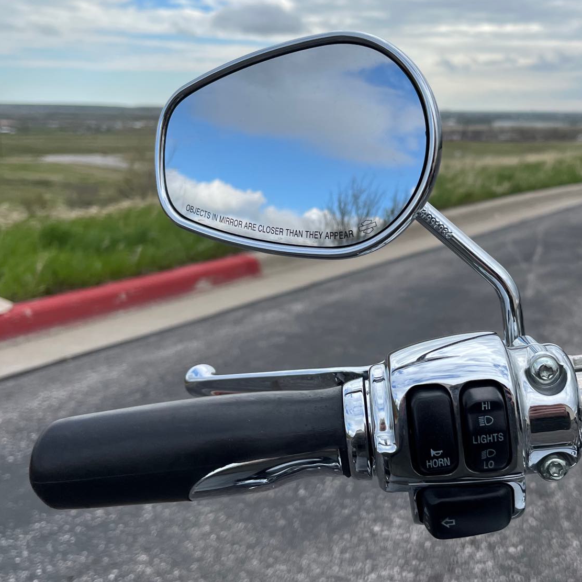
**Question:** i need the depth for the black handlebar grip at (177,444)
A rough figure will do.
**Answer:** ~41 cm

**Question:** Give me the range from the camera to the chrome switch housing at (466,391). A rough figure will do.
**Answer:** ~40 cm

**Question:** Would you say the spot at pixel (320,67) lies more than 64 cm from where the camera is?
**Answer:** no

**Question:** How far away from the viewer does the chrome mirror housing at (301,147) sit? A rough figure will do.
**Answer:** ~49 cm

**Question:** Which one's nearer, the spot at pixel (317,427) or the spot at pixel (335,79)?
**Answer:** the spot at pixel (317,427)

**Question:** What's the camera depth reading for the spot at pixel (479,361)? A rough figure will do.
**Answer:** ~40 cm

